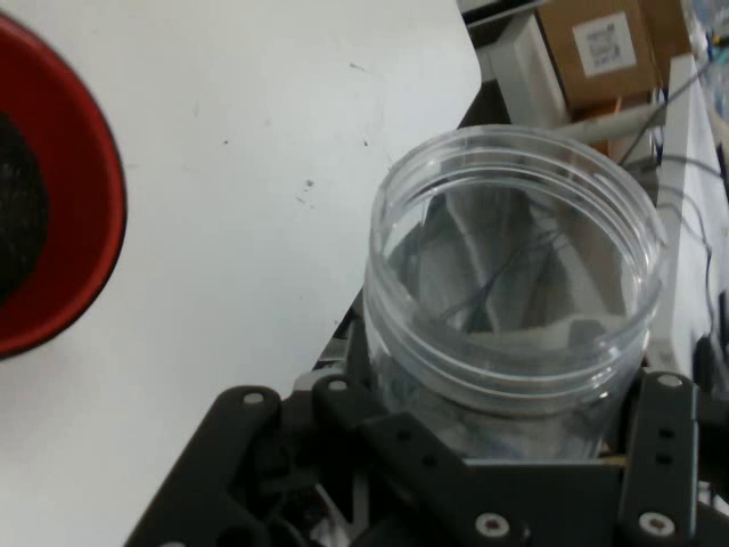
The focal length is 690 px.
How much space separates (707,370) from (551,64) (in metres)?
0.71

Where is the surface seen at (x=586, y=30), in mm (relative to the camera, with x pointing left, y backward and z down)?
(-402, -1270, -443)

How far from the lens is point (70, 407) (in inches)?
14.68

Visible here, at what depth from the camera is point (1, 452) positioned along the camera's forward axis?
0.34 m

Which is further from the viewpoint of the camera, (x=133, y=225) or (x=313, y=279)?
(x=313, y=279)

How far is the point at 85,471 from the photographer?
0.38 metres

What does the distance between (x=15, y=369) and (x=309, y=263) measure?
0.24m

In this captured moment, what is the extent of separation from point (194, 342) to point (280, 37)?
10.17 inches

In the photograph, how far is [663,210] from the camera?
869 millimetres

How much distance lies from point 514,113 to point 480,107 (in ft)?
0.41

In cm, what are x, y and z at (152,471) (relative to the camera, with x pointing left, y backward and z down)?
(12.6, -41.1, 11.8)

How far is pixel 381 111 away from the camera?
0.66 meters

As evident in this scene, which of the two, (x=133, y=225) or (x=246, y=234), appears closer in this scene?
(x=133, y=225)

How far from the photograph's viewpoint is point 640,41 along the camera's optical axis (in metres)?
1.24

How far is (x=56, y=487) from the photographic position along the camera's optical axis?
36.3 centimetres

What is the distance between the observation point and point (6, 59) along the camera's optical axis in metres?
0.32

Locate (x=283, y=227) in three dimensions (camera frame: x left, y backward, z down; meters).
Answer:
(0.063, -0.527, -0.035)

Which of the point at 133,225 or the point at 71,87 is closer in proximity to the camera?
the point at 71,87

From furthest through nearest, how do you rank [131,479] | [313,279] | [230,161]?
[313,279], [230,161], [131,479]

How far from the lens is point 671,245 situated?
32.62 inches

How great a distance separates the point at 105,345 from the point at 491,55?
39.78 inches

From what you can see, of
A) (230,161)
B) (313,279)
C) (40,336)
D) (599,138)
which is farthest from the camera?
(599,138)

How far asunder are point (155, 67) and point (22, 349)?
224mm
